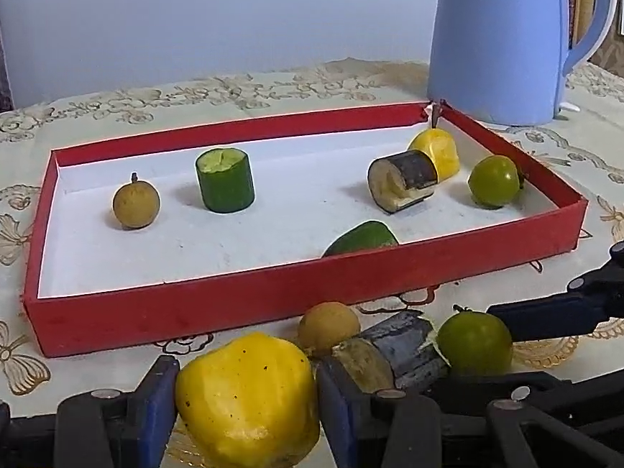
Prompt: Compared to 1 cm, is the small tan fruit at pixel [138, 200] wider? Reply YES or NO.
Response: YES.

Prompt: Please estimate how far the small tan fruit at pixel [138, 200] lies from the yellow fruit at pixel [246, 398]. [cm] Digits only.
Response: 21.3

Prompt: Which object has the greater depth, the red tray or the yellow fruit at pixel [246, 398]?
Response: red tray

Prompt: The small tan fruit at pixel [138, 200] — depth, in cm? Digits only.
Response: 32.6

